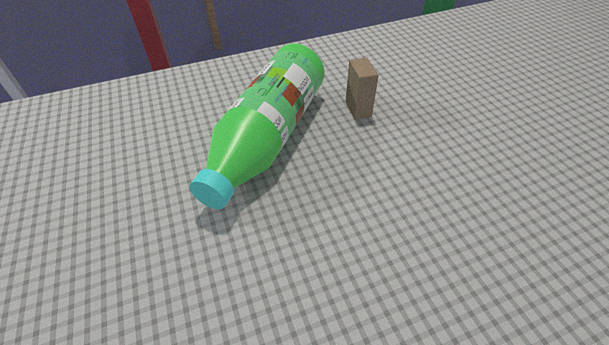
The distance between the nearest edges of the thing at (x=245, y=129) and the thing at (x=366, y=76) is 25 mm.
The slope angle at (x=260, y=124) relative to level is 34°.
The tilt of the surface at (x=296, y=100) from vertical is 27°.
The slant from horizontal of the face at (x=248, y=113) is 7°.
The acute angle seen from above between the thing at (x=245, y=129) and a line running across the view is 68°.
